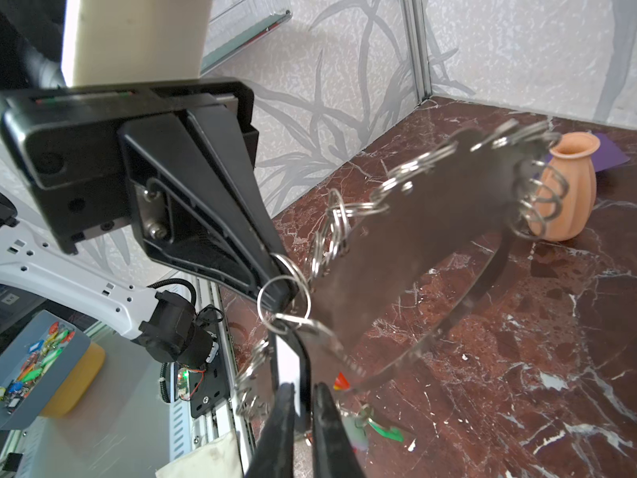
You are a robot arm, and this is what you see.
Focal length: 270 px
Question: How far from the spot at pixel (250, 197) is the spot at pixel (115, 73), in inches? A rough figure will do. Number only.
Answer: 3

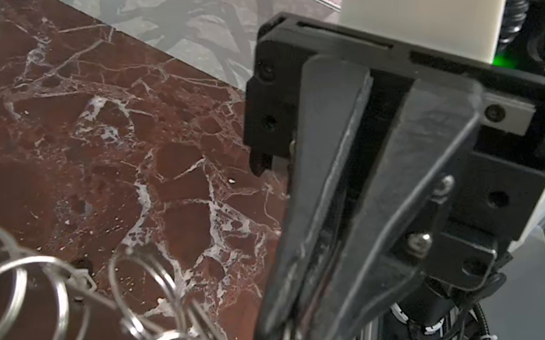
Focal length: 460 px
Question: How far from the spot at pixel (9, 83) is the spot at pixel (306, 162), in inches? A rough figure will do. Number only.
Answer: 22

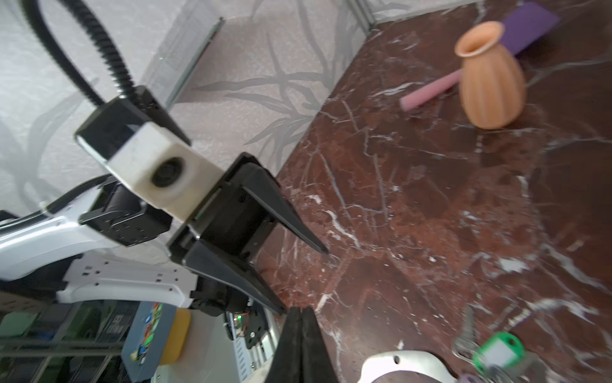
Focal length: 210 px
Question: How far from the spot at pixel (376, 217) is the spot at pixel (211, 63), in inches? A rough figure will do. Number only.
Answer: 22

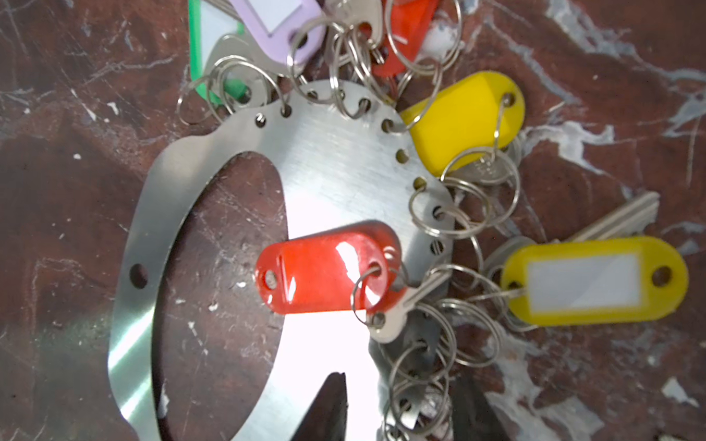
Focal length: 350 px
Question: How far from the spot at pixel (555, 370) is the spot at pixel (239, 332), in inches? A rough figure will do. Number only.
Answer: 4

